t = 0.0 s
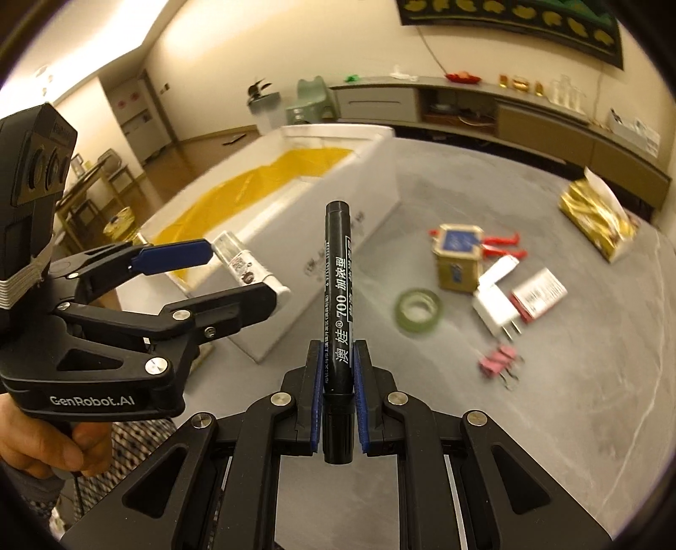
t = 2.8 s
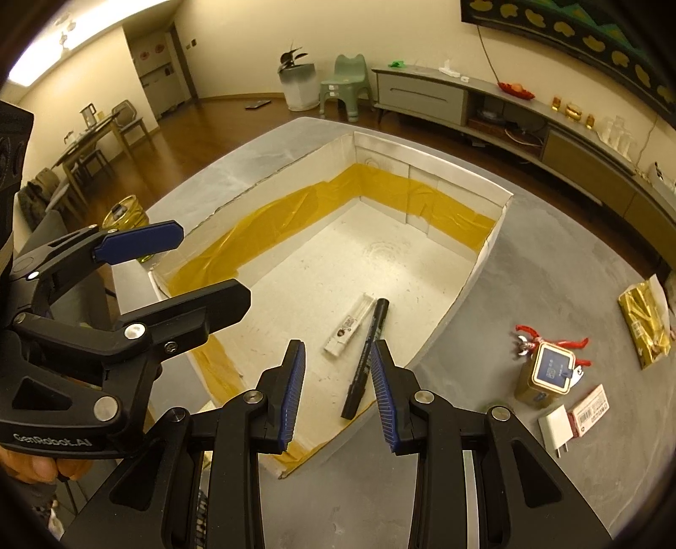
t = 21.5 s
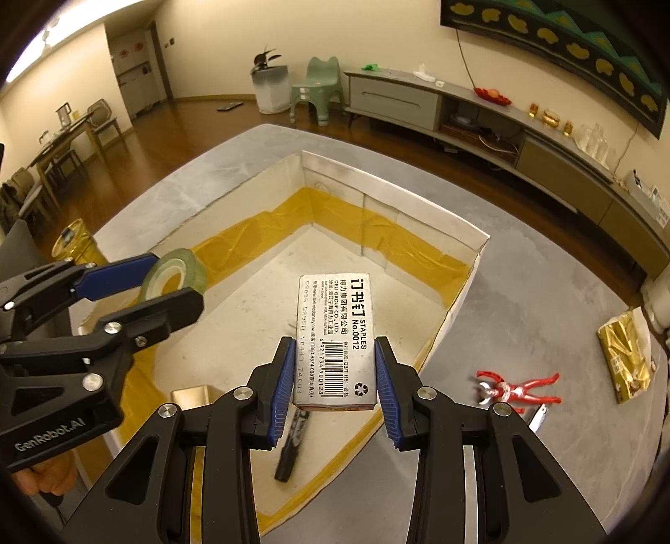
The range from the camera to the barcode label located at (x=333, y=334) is 119 millimeters.
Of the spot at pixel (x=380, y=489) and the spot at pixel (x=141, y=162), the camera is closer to the spot at pixel (x=380, y=489).
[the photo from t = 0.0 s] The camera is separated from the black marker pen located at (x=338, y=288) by 122 millimeters.
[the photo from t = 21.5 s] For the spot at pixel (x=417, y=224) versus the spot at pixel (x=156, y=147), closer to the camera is the spot at pixel (x=417, y=224).
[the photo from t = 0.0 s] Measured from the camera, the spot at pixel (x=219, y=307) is 100 millimeters away.
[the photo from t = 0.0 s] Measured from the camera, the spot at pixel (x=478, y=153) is 442 millimeters away.
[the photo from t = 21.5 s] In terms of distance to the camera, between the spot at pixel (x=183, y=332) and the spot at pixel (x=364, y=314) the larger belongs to the spot at pixel (x=183, y=332).
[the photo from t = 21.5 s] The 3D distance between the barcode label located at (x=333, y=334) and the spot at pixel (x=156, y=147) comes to 2869 millimeters.
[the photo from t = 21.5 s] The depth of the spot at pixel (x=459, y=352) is 248 millimeters.
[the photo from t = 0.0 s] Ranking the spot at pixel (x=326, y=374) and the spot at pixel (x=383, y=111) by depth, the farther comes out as the spot at pixel (x=383, y=111).
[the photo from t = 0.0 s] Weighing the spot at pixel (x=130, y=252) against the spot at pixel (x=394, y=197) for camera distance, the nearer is the spot at pixel (x=130, y=252).
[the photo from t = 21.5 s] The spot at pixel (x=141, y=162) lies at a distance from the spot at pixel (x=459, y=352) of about 2737 millimeters.
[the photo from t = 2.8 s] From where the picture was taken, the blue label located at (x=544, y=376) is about 168 millimeters away.
